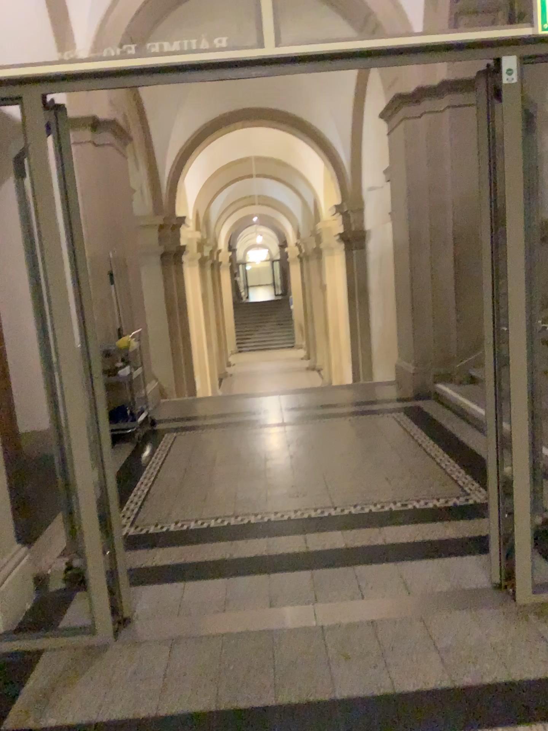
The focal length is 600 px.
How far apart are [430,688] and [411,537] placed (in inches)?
45.1

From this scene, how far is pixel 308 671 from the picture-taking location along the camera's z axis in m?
2.17

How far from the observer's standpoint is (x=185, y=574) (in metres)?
2.95

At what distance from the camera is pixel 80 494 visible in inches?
93.6

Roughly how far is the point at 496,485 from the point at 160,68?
2.12 metres

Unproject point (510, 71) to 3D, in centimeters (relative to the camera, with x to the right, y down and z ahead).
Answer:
(85, -106, 218)

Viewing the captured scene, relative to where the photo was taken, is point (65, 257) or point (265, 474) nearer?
point (65, 257)

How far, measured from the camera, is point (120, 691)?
7.00 ft

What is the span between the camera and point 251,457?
15.4 ft

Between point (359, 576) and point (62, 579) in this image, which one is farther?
point (62, 579)

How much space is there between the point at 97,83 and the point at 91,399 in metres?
1.18

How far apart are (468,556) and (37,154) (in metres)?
2.55

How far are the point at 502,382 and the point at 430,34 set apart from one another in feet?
4.35

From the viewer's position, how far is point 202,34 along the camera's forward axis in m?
2.21

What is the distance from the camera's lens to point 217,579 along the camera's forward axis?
9.41 feet

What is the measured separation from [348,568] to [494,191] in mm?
1802

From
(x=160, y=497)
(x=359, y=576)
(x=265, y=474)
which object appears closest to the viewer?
(x=359, y=576)

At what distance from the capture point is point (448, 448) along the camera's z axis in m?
4.53

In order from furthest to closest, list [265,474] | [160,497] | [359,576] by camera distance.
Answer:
[265,474], [160,497], [359,576]

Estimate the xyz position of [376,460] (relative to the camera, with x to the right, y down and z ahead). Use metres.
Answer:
(0.74, 0.71, 4.41)

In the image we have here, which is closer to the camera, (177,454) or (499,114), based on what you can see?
(499,114)

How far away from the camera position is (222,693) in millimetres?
2080

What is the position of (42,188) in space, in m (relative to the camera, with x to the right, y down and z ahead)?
(-0.84, -0.63, 2.18)
